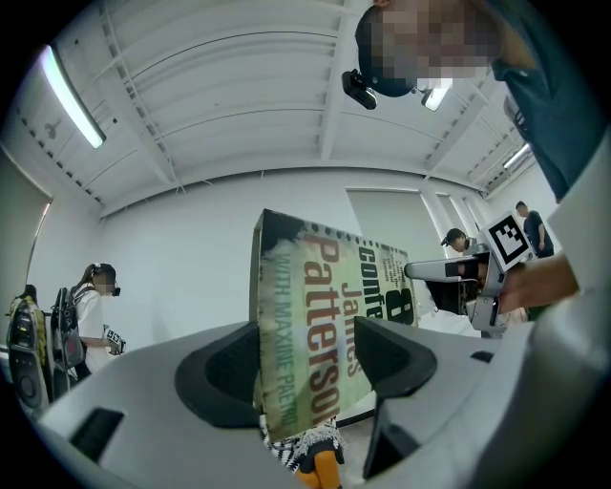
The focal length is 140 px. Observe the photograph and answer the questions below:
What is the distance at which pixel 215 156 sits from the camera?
1.28 meters

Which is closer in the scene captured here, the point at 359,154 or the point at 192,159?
the point at 192,159

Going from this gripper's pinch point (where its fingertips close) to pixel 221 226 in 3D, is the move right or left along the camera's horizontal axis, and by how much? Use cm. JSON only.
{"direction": "left", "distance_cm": 85.4}

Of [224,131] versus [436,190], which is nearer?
[224,131]

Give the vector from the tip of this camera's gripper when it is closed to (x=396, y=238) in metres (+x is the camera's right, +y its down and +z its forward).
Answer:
(1.008, -0.138, 1.370)

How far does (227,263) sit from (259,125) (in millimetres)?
1335

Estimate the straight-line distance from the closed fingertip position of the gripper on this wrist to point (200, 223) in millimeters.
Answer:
1635

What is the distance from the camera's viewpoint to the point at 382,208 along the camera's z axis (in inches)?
63.50

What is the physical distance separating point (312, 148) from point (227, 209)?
3.788 feet

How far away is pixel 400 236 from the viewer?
149.8 cm

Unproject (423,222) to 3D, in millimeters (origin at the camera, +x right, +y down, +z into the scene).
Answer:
(1584, -323, 1638)

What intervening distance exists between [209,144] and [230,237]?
101.9 centimetres

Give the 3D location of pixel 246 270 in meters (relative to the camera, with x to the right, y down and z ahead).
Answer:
(-0.514, 0.214, 1.166)

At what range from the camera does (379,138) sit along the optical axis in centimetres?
135.2

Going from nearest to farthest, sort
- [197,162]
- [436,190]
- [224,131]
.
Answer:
1. [224,131]
2. [197,162]
3. [436,190]

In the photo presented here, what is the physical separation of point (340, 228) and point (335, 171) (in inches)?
32.53

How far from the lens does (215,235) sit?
1253 mm

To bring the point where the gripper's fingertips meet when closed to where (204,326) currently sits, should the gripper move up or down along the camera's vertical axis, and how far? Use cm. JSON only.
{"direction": "down", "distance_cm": 61.7}

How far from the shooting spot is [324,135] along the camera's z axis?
1.23m

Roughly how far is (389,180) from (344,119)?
1.03 metres

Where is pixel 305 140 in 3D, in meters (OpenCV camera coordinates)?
(-0.022, -1.137, 1.357)

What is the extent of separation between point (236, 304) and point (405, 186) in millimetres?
2473

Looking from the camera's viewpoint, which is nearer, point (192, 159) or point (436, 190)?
point (192, 159)

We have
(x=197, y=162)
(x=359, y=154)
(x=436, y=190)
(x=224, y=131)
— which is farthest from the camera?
(x=436, y=190)

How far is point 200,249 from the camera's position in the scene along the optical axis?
1.19 metres

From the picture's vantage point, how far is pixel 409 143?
1404mm

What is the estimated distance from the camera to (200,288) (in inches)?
41.95
